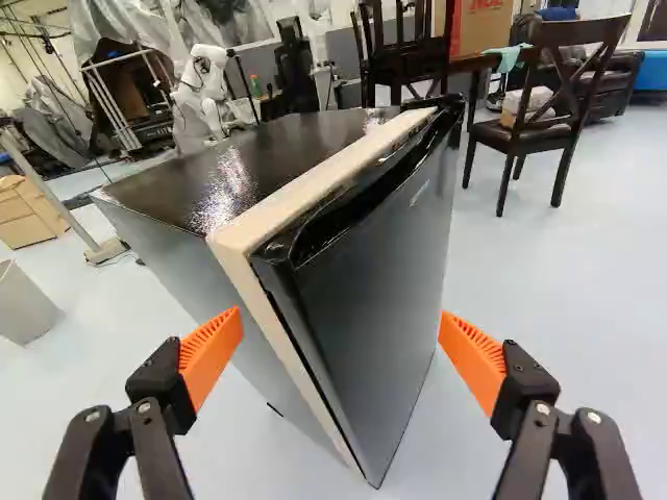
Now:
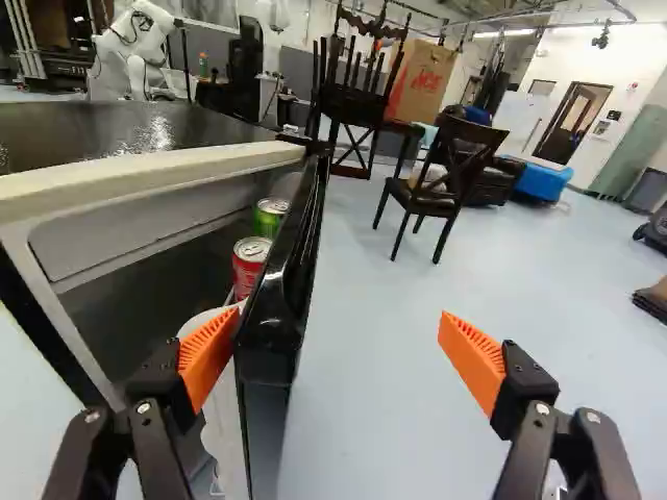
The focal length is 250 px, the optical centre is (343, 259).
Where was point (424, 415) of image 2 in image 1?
[603, 381]
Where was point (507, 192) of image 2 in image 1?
[624, 95]
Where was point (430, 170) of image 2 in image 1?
[533, 96]
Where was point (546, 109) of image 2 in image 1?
out of view
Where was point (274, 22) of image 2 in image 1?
[313, 9]
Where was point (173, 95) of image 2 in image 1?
[243, 123]
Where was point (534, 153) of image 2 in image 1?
[639, 37]
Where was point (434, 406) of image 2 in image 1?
[612, 371]
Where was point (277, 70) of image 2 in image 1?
[327, 58]
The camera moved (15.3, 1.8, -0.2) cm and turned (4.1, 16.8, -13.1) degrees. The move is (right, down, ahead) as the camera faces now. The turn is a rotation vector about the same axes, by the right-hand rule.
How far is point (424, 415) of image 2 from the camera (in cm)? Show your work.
Match in image 1: (603, 381)
Lens distortion: too large to triangulate
Estimated depth ≈ 90.0 cm
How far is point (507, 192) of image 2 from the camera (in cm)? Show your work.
Match in image 1: (624, 95)
Lens distortion: too large to triangulate
Estimated depth ≈ 290.2 cm
